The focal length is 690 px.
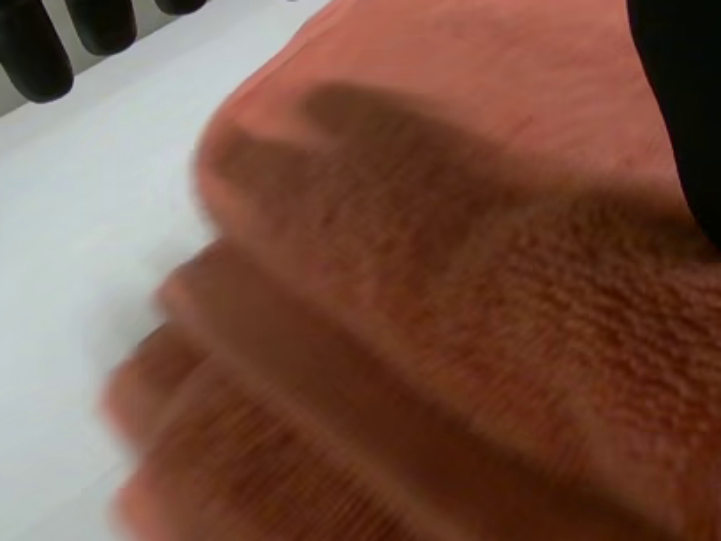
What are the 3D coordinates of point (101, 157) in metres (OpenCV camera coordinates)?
(-0.147, -0.064, 0.379)

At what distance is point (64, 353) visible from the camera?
0.23 m

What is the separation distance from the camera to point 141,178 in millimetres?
332

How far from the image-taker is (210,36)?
1.758ft

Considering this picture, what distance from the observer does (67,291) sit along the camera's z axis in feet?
0.87

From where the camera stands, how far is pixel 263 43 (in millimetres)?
452

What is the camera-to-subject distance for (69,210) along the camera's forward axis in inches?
13.03

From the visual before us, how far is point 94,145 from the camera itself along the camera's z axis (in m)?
0.40

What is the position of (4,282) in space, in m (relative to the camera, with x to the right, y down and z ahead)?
(-0.155, 0.005, 0.290)

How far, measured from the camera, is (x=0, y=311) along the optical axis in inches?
10.65

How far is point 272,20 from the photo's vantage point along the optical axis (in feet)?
1.64

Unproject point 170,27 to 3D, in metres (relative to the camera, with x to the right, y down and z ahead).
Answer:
(-0.183, -0.234, 0.642)
